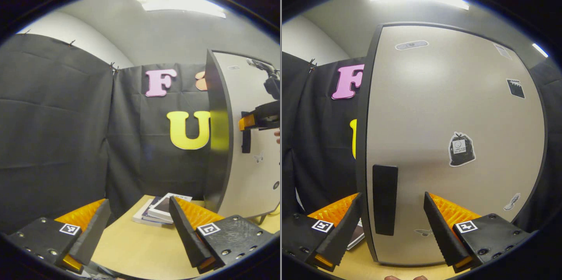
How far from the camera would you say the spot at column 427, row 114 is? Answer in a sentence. I'd say 15.1 centimetres.
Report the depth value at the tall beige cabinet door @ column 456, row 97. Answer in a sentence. The tall beige cabinet door @ column 456, row 97 sits about 15.6 centimetres away.
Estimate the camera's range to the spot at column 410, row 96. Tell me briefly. 14.8 centimetres.
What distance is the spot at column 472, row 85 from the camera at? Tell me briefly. 15.8 centimetres.
